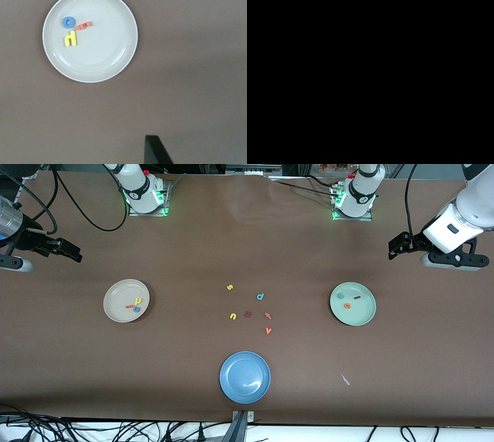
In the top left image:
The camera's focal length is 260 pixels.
What's the sideways correction so the jaws line up with the beige plate seen at x=106, y=45?
55 mm to the right
How far ahead of the fingertips, in the direction they point, is the beige plate seen at x=106, y=45?
405 mm
